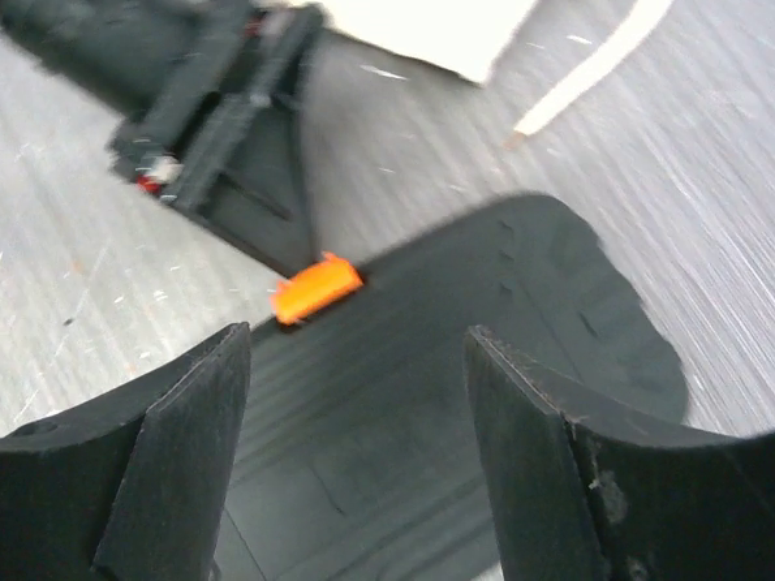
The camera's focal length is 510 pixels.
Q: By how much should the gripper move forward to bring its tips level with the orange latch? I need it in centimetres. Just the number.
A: 5.9
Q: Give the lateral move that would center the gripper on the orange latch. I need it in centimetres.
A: left: 1.3
